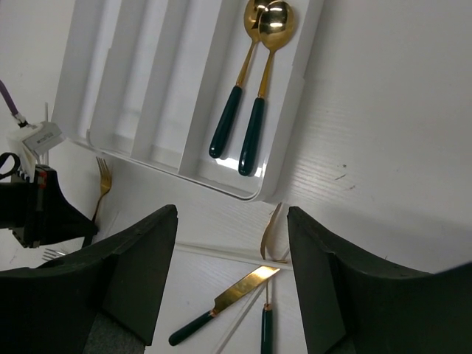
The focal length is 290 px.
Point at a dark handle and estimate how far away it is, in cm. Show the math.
Location: (223, 129)
Edges: (213, 157), (238, 87)
Apparent size = √((238 - 213)² + (157 - 87)²) = 74 px
True size ≈ 8.3 cm
Distance = focal length · true size / apparent size = 290 · 8.3 / 74 = 32.5 cm
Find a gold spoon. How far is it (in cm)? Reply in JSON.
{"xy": [277, 18], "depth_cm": 29.3}
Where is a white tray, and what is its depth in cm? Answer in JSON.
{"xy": [158, 77], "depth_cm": 36.7}
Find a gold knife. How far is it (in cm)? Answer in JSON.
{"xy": [262, 273], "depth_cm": 30.3}
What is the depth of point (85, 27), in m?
0.448
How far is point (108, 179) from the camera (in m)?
0.436
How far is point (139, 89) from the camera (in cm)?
40.6
